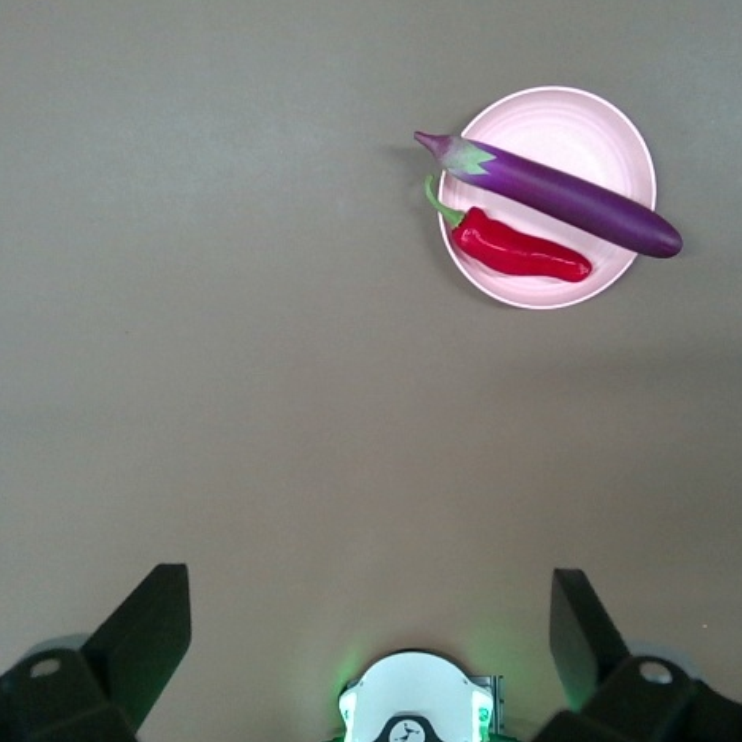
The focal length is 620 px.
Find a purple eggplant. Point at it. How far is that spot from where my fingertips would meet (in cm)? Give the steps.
Where the fingertips would meet: pixel (370, 605), depth: about 16.4 cm
Purple eggplant: pixel (568, 198), depth: about 53.0 cm
Ahead = object depth - fingertip depth = 53.0 - 16.4 = 36.6 cm
Right of the fingertips: about 14.8 cm
Down from the fingertips: about -21.3 cm
Straight-line distance = sqrt(ahead^2 + right^2 + down^2) = sqrt(36.6^2 + 14.8^2 + (-21.3)^2) = 44.9 cm
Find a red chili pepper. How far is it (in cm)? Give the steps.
Pixel: (516, 254)
Edge pixels: (439, 211), (576, 281)
Apparent size = sqrt((576 - 439)^2 + (281 - 211)^2) = 154 px
Real size: about 14.5 cm
Distance = focal length * real size / apparent size = 620 * 14.5 / 154 = 58.4 cm
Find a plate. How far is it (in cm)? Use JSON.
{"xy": [560, 127], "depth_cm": 55.7}
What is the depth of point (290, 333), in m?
0.64
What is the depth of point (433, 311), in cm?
62.3
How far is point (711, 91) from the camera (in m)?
0.55
